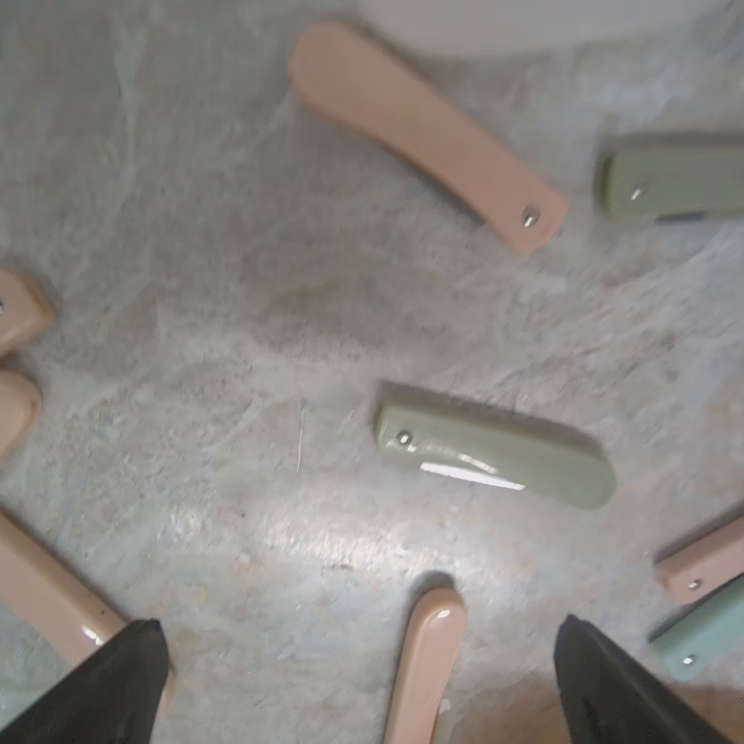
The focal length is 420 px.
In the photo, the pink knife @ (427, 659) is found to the right of the gripper.
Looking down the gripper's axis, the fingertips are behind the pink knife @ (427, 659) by 4.6 cm.
